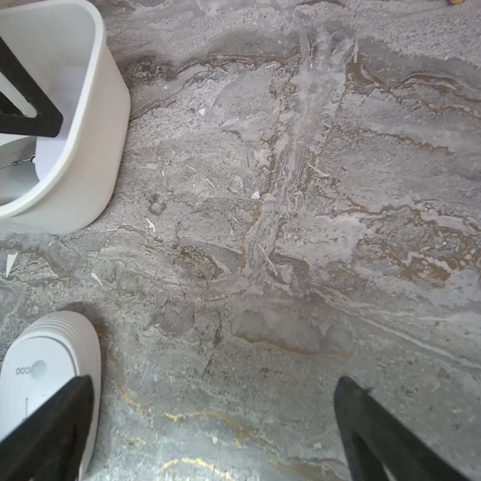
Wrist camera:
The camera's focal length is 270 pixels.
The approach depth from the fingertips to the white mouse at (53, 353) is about 0.051 m.
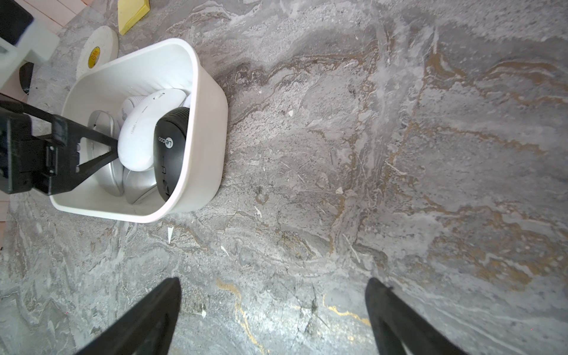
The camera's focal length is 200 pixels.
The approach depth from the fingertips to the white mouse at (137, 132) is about 0.147 m.
